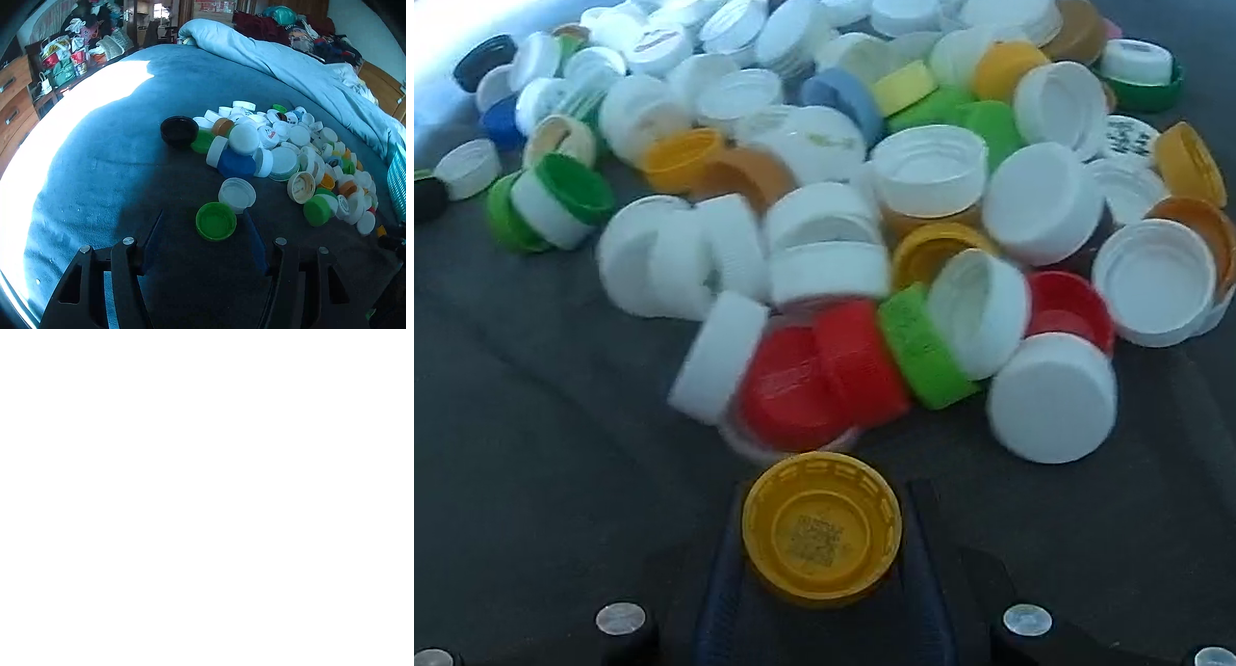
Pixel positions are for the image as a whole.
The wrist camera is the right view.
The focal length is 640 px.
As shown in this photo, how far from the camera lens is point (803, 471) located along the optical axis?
0.357ft

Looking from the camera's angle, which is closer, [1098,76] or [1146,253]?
[1146,253]

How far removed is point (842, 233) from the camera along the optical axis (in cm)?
16.0

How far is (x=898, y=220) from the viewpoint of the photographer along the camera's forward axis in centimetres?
16.3

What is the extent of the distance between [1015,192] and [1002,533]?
0.275ft

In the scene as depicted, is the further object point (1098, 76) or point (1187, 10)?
point (1187, 10)

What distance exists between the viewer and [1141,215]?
0.531ft

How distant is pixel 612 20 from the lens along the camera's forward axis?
11.00 inches

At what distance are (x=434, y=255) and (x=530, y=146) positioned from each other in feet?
0.199

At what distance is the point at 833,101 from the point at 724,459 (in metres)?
0.122

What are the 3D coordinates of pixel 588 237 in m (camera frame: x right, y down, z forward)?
(-0.080, -0.032, 0.204)

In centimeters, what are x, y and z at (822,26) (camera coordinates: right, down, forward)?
(-0.1, -12.7, 24.4)

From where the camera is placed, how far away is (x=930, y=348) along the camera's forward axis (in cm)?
13.9

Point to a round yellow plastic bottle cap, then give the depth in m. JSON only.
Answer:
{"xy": [825, 528], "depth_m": 0.106}

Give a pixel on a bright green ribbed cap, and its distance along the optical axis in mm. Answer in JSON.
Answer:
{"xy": [923, 347], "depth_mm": 139}

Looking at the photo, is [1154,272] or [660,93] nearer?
[1154,272]

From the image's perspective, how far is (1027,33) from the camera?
0.204 metres

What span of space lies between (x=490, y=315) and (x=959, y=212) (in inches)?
5.99

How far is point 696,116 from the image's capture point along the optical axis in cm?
22.2
